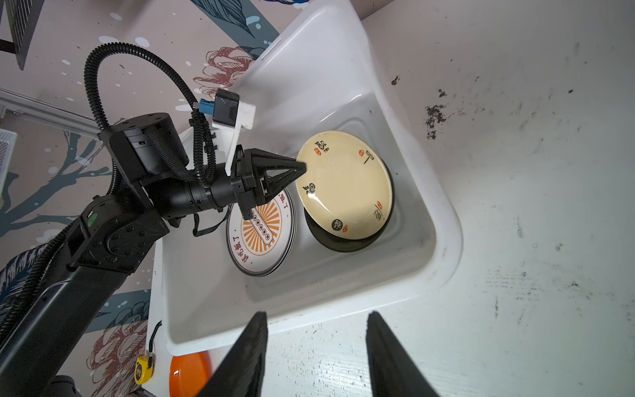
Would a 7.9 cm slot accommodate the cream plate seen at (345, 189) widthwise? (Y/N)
N
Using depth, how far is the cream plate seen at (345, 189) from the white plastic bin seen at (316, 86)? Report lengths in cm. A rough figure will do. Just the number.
16
